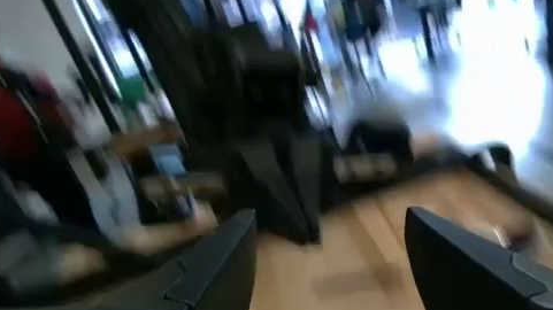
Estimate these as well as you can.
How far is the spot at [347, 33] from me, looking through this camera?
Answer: Depth: 377.9 cm.
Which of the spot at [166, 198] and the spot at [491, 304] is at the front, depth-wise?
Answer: Closer: the spot at [491, 304]
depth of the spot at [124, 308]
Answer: Looks like 5.7 cm.
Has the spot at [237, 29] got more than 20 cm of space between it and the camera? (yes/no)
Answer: yes
